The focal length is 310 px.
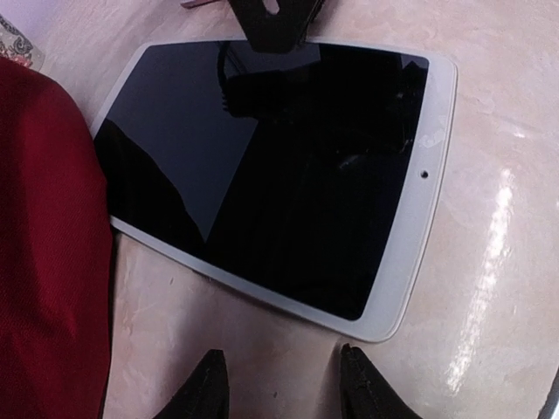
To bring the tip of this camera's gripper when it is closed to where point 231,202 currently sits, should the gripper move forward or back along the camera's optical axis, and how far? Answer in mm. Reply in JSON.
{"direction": "forward", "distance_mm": 29}

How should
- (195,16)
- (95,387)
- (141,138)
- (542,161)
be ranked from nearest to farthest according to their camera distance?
(542,161), (95,387), (141,138), (195,16)

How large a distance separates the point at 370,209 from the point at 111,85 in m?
0.203

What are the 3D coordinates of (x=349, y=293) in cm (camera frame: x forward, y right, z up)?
(9.8, 2.3, -2.8)

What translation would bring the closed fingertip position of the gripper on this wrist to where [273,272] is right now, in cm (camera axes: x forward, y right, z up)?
(1.5, -0.4, 2.8)

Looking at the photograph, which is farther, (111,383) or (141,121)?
(141,121)

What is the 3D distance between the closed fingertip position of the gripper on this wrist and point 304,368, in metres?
0.011

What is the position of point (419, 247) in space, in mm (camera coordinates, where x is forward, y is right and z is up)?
(96, 47, -13)

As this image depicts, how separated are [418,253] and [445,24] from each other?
0.116 meters

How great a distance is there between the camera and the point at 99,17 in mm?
259

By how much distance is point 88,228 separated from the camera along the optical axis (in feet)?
0.408

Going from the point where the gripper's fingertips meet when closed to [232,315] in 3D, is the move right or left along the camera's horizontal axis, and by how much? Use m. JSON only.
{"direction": "left", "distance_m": 0.020}

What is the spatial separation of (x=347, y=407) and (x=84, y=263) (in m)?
0.121

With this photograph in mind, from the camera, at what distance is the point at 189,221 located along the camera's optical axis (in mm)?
127

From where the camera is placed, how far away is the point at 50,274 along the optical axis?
0.103 meters

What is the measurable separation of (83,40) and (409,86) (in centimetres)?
32.9

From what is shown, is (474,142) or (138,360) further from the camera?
(138,360)

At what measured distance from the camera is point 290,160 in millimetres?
121

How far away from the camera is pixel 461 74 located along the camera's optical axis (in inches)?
4.34

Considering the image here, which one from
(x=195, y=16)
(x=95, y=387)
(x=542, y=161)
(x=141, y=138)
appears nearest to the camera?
(x=542, y=161)

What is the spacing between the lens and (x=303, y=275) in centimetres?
10.6

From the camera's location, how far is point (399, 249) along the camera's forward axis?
9.7 cm

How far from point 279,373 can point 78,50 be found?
13.62 inches

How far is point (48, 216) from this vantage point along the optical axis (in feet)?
0.364

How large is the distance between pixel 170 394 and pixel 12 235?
9.6 centimetres

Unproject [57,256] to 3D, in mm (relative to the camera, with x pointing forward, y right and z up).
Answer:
(108, -96, -20)

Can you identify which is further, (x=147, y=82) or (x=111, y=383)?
(x=147, y=82)
